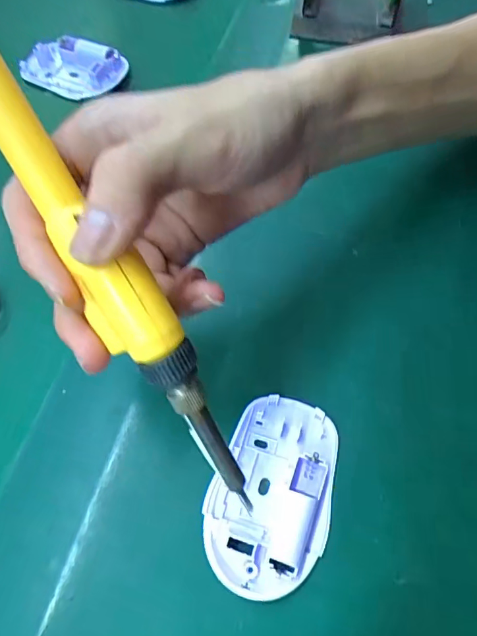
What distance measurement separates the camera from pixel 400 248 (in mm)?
318

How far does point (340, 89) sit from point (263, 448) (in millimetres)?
180

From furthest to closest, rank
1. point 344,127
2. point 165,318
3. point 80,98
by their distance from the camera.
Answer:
point 80,98
point 344,127
point 165,318

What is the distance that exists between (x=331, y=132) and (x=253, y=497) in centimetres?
18.4

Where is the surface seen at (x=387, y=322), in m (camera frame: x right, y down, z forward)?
(0.098, 0.003, 0.299)

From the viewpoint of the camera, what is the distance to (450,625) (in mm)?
215

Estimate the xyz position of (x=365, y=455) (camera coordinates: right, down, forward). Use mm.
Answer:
(71, 77, 253)

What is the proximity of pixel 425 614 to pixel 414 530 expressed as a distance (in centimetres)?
3.7

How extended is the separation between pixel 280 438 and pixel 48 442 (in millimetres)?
130

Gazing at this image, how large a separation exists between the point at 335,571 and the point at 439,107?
244mm

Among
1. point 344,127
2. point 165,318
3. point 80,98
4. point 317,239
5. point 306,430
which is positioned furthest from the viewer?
point 80,98

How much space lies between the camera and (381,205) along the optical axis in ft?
1.05

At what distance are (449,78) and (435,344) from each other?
0.15 m

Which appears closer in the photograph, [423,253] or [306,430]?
[306,430]

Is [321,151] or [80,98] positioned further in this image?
[80,98]

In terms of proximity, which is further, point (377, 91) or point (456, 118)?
point (456, 118)

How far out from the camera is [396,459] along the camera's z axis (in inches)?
9.95

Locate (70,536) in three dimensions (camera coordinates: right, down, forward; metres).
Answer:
(-0.087, 0.113, 0.233)

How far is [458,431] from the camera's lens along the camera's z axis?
26.1 cm

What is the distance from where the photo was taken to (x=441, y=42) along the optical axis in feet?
0.77

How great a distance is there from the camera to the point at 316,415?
254 mm

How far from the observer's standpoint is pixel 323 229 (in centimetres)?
30.9

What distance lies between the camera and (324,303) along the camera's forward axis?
11.88 inches
